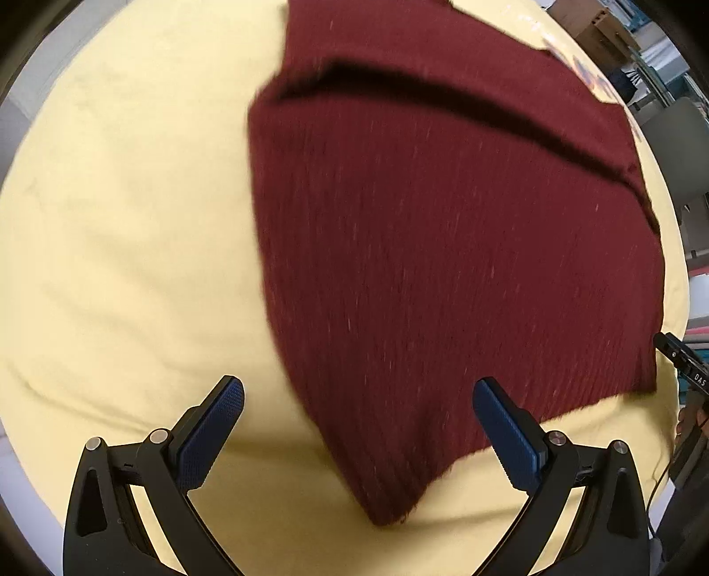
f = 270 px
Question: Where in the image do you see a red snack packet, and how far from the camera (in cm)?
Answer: Not in view

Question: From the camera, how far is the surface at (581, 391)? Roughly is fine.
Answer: Around 14 centimeters

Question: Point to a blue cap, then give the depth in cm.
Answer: Blue cap not found

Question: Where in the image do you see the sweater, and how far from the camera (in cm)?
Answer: (443, 247), 13 centimeters

